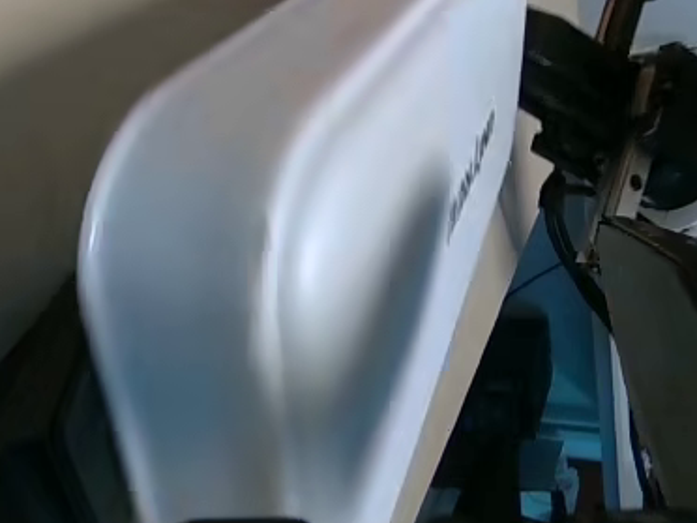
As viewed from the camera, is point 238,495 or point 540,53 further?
point 540,53

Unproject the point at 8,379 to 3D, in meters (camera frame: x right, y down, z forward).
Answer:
(-0.039, 0.014, 0.085)

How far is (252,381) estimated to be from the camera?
0.271 feet

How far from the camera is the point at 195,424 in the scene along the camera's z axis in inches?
3.48

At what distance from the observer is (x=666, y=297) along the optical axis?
0.329ft

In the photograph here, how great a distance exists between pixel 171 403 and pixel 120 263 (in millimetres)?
18

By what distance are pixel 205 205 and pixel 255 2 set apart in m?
0.094

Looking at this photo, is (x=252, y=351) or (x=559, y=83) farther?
(x=559, y=83)

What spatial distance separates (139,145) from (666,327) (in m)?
0.071

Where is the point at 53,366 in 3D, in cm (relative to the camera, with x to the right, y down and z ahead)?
(-3.4, 1.2, 8.6)

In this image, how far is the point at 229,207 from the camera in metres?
0.078

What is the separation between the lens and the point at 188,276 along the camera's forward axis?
0.260ft

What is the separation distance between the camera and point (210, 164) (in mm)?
80

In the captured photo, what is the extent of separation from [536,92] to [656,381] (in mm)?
211

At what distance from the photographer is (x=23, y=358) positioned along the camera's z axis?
88 millimetres

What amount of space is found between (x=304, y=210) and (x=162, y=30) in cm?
6.5

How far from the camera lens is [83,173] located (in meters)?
0.113

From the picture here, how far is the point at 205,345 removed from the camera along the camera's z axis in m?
0.082

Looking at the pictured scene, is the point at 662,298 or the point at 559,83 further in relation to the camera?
the point at 559,83

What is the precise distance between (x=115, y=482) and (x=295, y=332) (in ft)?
0.106

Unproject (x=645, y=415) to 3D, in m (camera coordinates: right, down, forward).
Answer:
(0.041, 0.021, 0.103)
